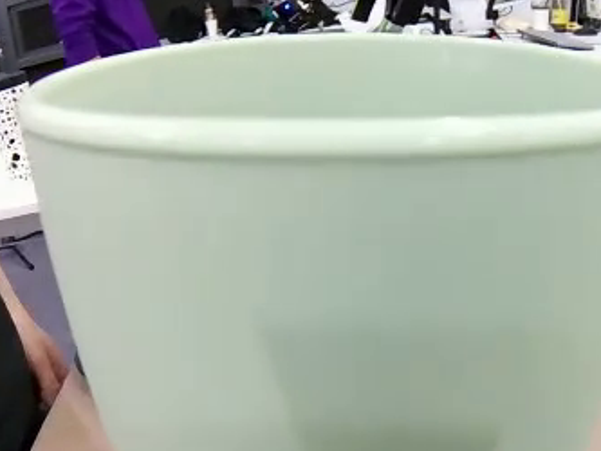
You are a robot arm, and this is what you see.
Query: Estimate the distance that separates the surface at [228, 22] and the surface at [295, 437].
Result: roughly 4131 millimetres
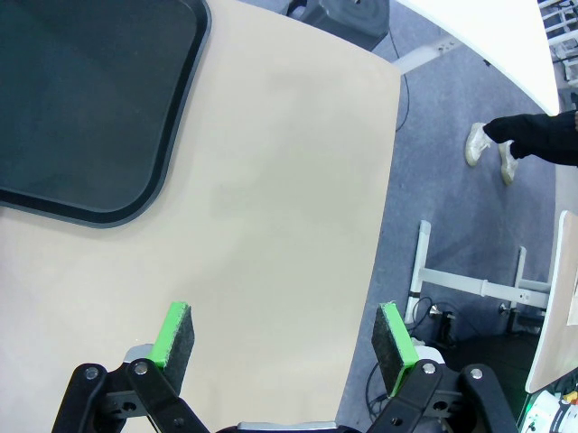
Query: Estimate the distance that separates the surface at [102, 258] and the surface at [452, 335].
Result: roughly 1667 millimetres
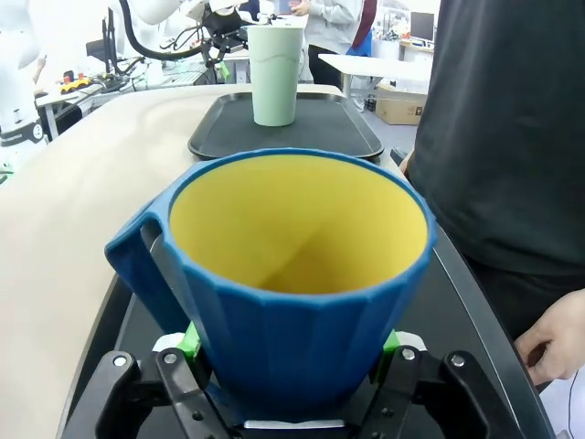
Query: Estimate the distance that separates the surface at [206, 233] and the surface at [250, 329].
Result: roughly 50 millimetres
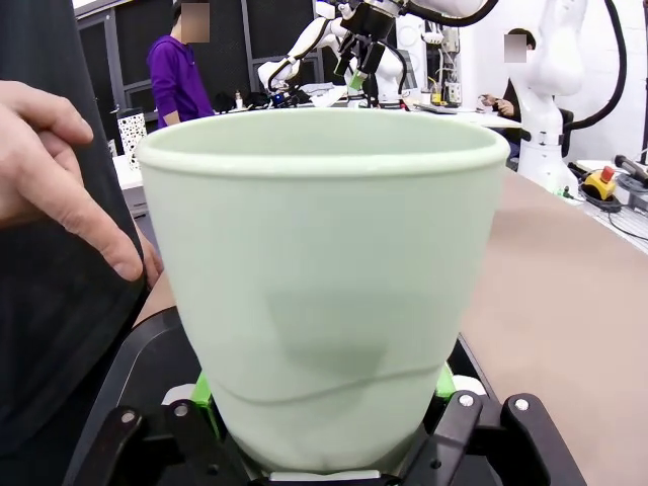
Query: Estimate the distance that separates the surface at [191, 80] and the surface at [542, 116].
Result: roughly 1840 millimetres
